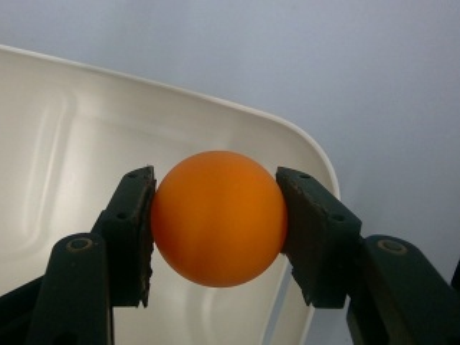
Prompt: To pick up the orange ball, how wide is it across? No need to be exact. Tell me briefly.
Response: It's about 4 cm across.

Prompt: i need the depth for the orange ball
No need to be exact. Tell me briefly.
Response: I'd estimate 8 cm.

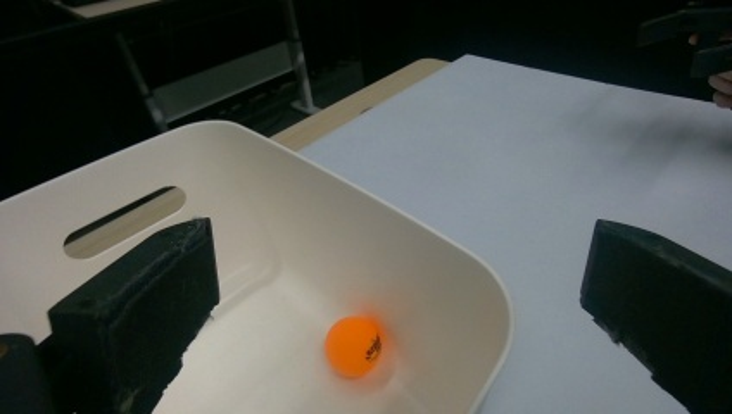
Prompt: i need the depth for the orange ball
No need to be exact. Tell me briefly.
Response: I'd estimate 26 cm.

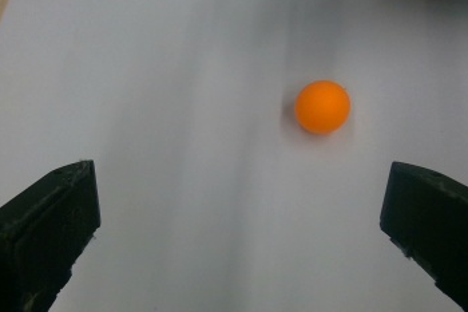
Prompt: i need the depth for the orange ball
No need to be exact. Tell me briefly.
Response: I'd estimate 21 cm.

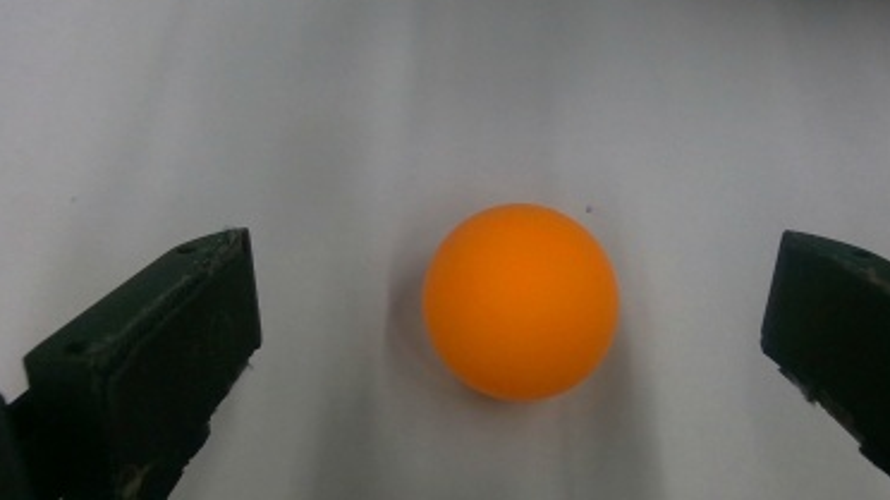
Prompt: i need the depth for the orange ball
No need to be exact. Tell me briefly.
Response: I'd estimate 10 cm.

